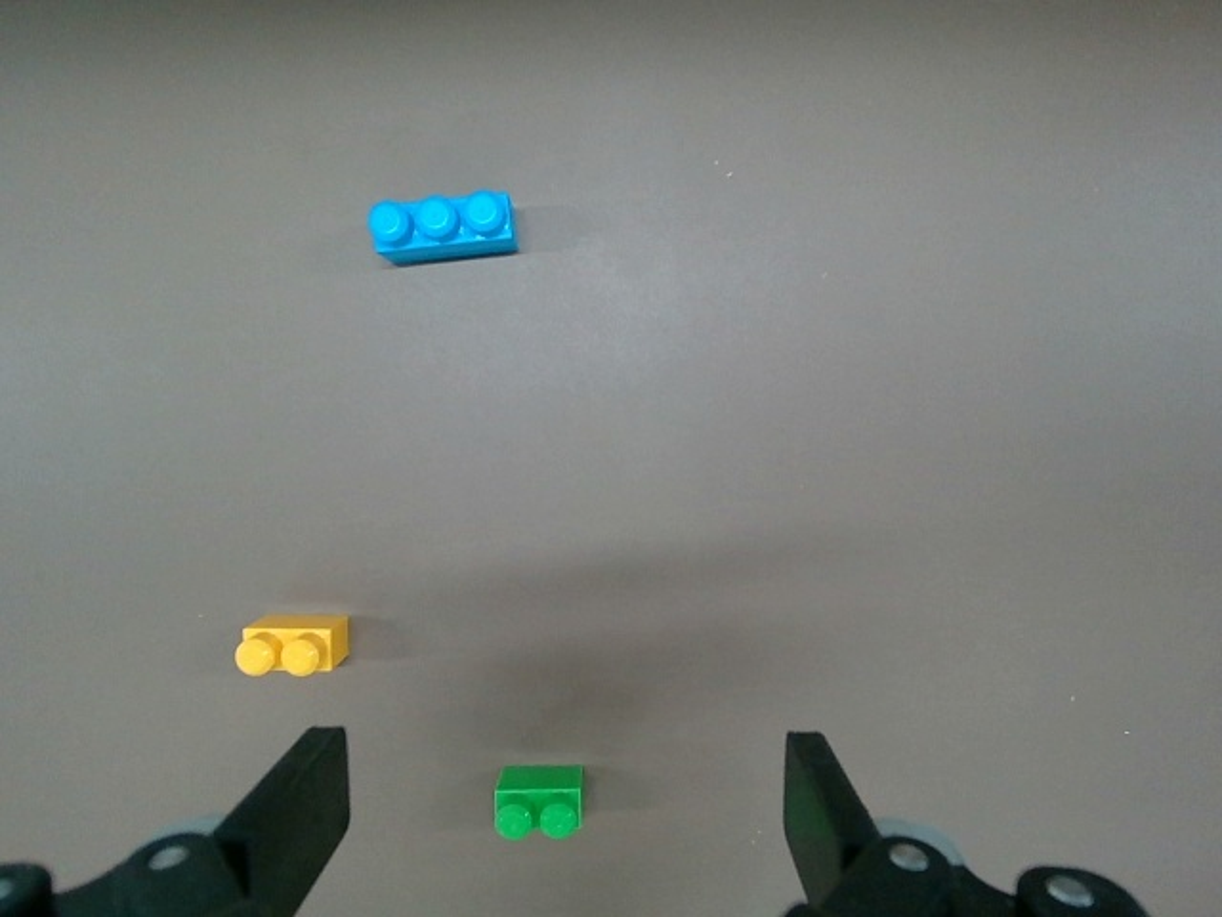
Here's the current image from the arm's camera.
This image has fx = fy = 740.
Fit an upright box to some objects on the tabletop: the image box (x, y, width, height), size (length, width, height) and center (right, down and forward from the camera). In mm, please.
- blue toy brick: [369, 191, 148, 75]; [94, 37, 53]; [-112, -156, 515] mm
- yellow toy brick: [235, 615, 114, 61]; [63, 31, 54]; [-226, 133, 531] mm
- green toy brick: [495, 766, 89, 75]; [60, 29, 54]; [-52, 251, 543] mm

